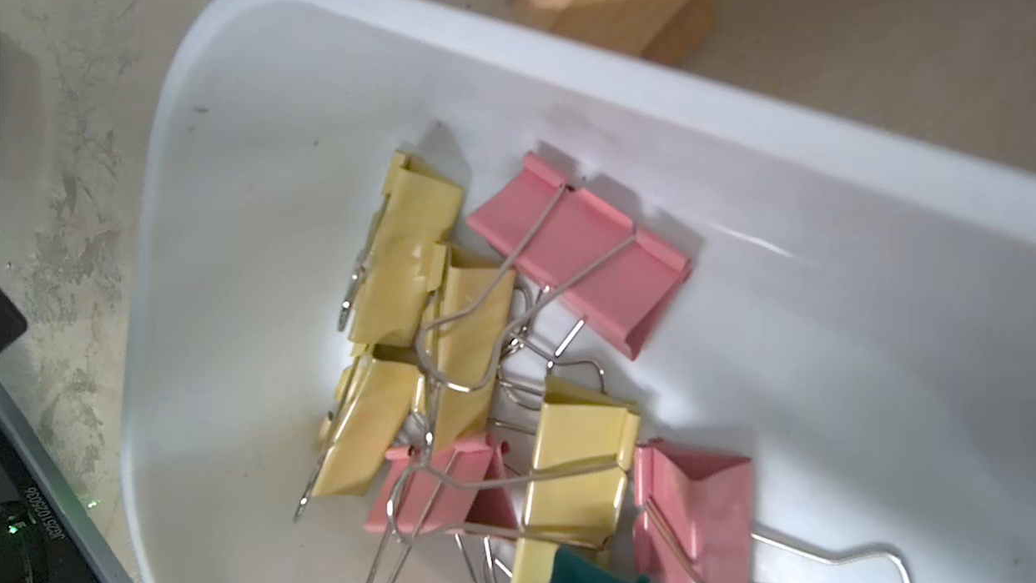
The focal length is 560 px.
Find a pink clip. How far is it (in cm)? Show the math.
Pixel: (622, 297)
Endpoints: (498, 193), (664, 311)
Size in pixels = √((664 - 498)² + (311 - 193)²) = 204 px
Real size ≈ 5.2 cm
Distance = focal length × real size / size in pixels = 560 × 5.2 / 204 = 14.3 cm
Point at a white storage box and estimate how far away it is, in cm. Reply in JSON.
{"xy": [1023, 380], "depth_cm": 11.0}
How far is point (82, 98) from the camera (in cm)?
28.5
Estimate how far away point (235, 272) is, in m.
0.156
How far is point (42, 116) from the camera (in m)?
0.308
